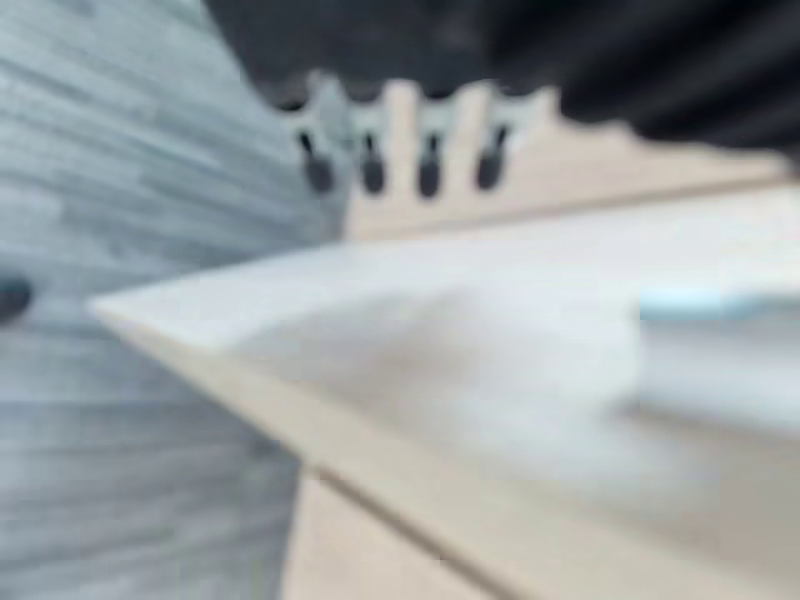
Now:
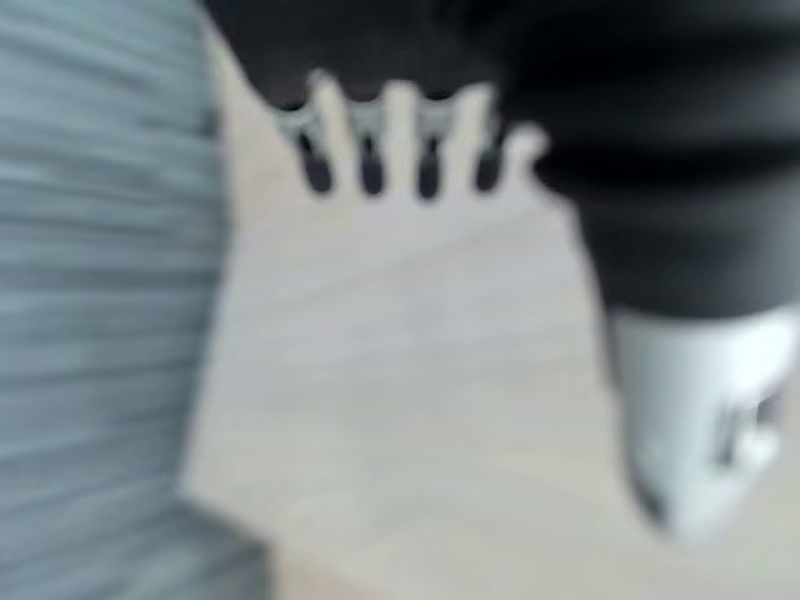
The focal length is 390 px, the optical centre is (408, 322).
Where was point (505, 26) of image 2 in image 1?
on the gripper
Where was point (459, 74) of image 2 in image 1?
on the gripper
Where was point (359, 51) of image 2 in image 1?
on the gripper
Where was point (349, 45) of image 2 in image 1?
on the gripper
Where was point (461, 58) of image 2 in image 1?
on the gripper
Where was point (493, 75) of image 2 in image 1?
on the gripper
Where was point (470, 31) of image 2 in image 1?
on the gripper
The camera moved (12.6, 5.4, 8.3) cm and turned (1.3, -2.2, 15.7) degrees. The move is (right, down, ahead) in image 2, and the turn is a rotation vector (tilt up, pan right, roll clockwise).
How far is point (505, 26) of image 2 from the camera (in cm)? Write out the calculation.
Match in image 1: it moves with the camera, so can't triangulate
Depth by eye ≈ 5.8 cm
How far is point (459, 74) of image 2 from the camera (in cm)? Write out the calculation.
Match in image 1: it moves with the camera, so can't triangulate
Depth by eye ≈ 7.2 cm
